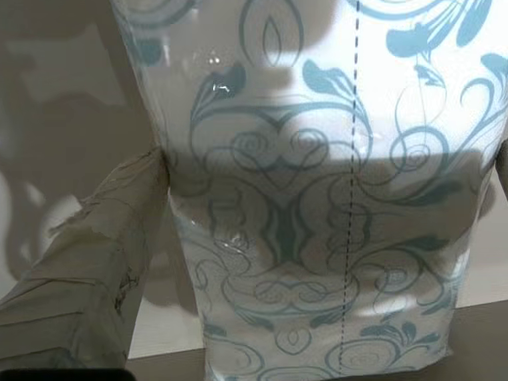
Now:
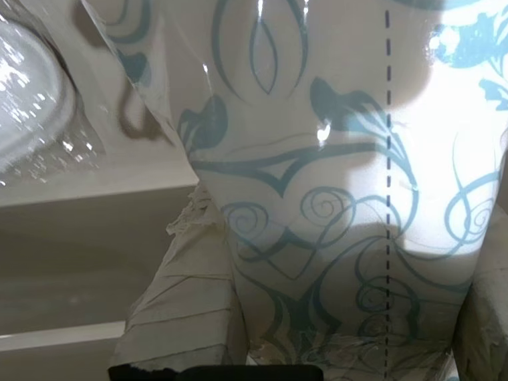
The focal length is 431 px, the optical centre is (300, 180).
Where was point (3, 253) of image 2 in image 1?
out of view
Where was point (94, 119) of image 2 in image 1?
out of view
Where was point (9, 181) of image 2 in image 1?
out of view
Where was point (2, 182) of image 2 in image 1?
out of view
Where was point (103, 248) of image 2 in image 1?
out of view
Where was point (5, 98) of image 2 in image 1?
out of view
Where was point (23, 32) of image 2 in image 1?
out of view
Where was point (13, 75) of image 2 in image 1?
out of view
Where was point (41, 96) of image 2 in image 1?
out of view
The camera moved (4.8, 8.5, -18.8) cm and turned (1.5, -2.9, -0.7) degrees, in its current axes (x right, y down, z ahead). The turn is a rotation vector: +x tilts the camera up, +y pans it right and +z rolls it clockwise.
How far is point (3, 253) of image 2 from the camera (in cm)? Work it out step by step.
Same point in image 1: out of view, so can't triangulate
Estimated depth ≈ 34.4 cm
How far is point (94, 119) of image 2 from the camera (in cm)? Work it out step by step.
Same point in image 1: out of view, so can't triangulate
Estimated depth ≈ 35.0 cm
